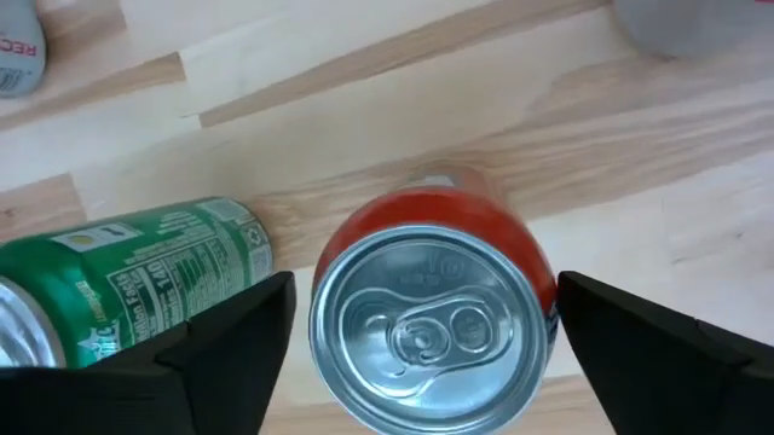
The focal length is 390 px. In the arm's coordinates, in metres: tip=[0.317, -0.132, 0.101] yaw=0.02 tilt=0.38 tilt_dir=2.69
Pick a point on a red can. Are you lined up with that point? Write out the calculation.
Red can: at (432, 317)
Spot straight below the gripper: (427, 290)
Error right in the picture ≈ 0.007 m
Error up in the picture ≈ 0.002 m
Picture right, in the arm's axes = (cos(yaw), sin(yaw)) = (cos(0.02), sin(0.02)) = (1.000, 0.020)
Picture up, in the arm's axes = (-sin(yaw), cos(yaw)) = (-0.020, 1.000)
Move = error right · picture right + error up · picture up = 0.007 · (1.000, 0.020) + 0.002 · (-0.020, 1.000) = (0.007, 0.002) m
New position = tip + move = (0.317, -0.132) + (0.007, 0.002) = (0.324, -0.130) m
Distance to move = √(0.007² + 0.002²) = 0.007 m
Lined up (within 0.02 m)? 0.007 < 0.02, so yes
